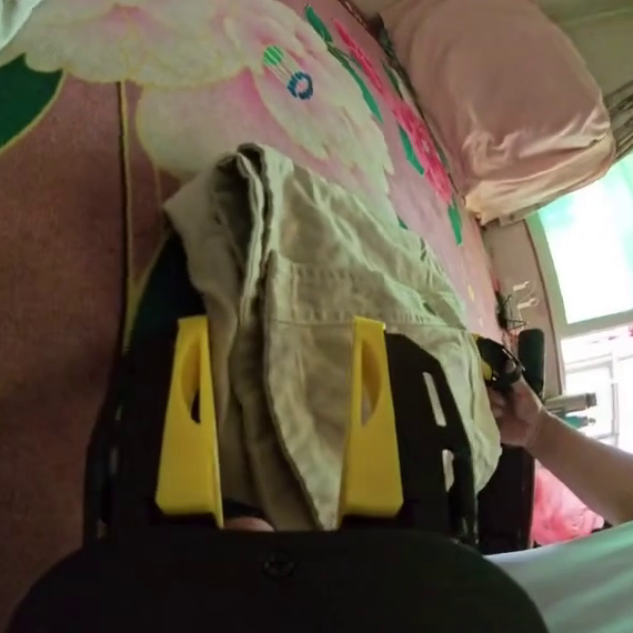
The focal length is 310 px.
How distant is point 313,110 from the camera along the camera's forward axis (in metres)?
0.37

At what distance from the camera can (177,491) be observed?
2.34 inches

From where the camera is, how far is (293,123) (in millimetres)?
318

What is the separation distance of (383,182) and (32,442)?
528mm

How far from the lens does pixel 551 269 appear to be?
1.44 m

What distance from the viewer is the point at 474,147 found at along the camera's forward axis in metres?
1.07

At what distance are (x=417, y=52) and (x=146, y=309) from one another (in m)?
1.60

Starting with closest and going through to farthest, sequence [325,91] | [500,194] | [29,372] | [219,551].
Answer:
[219,551], [29,372], [325,91], [500,194]

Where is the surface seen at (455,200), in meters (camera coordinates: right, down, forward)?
(0.528, -0.431, 1.079)

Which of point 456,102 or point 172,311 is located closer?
point 172,311

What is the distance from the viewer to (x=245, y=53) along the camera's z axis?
290mm

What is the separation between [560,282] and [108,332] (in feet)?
6.52

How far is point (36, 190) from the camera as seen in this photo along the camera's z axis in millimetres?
107

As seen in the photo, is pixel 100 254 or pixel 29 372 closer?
pixel 29 372

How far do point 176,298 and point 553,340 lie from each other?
1743mm

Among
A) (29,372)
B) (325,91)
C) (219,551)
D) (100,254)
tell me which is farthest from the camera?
(325,91)

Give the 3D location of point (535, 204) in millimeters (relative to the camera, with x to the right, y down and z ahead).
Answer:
(1122, -559, 1330)

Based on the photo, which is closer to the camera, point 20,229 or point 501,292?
point 20,229

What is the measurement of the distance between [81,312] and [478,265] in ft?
3.88

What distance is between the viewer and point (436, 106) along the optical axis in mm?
1090

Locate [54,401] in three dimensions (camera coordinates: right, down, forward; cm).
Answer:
(-10.8, 3.5, 9.8)

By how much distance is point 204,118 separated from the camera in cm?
21.2

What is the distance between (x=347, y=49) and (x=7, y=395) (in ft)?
3.12
